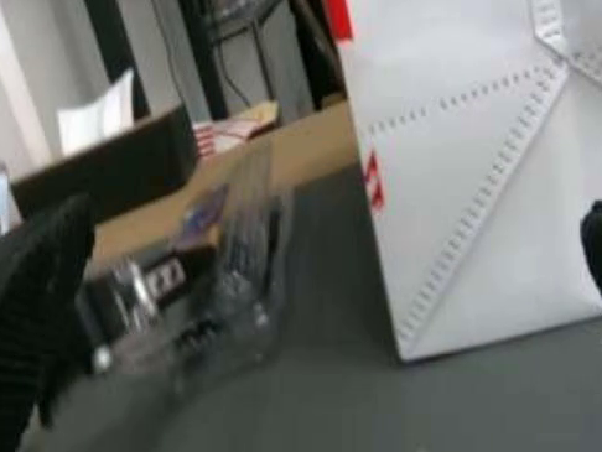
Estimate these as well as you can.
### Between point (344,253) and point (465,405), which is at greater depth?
The farther one is point (344,253).

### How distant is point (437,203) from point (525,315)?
59mm or so.

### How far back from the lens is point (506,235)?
Roughly 283mm from the viewpoint.

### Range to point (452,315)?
Roughly 297mm from the viewpoint.

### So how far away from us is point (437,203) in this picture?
Maybe 283mm.

